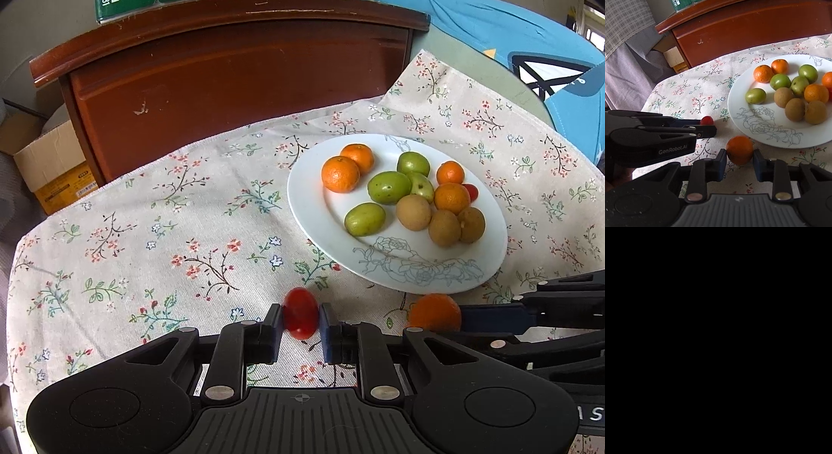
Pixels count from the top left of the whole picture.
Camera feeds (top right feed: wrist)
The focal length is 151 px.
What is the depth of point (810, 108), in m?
0.163
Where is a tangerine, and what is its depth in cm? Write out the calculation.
Location: (739, 149)
Edge pixels: (735, 136), (745, 164)
Size in pixels = √((745 - 735)² + (164 - 136)²) = 30 px
Real size ≈ 2.9 cm
Distance = focal length · real size / size in pixels = 151 · 2.9 / 30 = 14.6 cm
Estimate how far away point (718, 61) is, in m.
0.368
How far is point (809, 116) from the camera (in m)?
0.165
